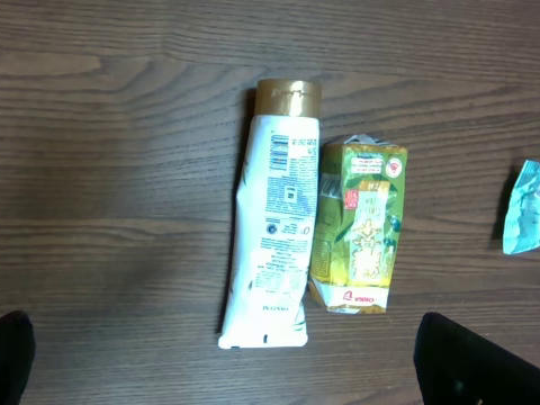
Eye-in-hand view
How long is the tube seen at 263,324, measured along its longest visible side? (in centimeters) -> 20.4
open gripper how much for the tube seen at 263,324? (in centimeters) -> 5.8
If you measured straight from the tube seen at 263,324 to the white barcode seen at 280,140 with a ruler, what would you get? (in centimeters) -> 14.3
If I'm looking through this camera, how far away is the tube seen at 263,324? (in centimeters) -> 28.6
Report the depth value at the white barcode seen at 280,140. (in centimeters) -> 25.8
